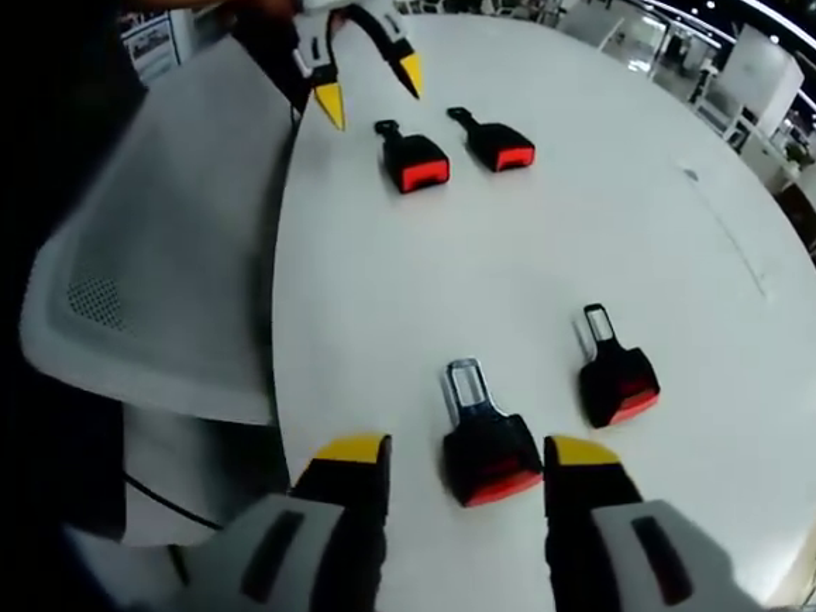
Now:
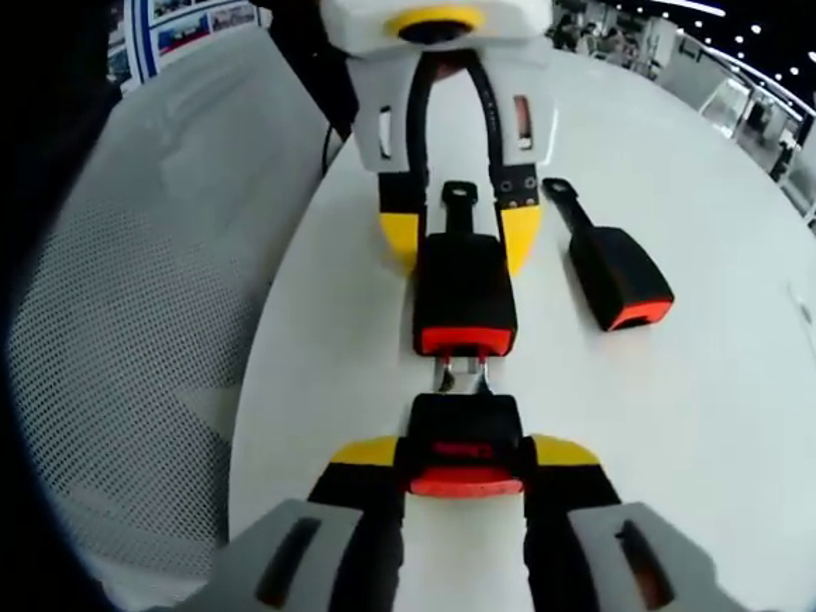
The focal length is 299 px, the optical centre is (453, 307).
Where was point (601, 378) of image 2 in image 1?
[497, 194]
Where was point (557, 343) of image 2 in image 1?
[466, 181]
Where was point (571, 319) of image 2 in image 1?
[474, 173]
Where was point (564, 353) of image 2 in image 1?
[471, 185]
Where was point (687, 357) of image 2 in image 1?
[560, 184]
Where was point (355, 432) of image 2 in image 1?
[359, 238]
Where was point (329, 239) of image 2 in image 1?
[315, 161]
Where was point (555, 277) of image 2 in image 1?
[460, 155]
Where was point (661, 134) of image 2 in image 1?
[549, 69]
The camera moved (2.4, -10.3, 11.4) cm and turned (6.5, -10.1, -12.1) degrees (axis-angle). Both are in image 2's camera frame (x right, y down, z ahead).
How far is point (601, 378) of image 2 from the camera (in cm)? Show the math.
In image 1: (497, 194)
Lens distortion: too large to triangulate
Depth ≈ 15.2 cm
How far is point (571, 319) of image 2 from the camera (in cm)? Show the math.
In image 1: (474, 173)
Lens distortion: too large to triangulate
Depth ≈ 17.3 cm
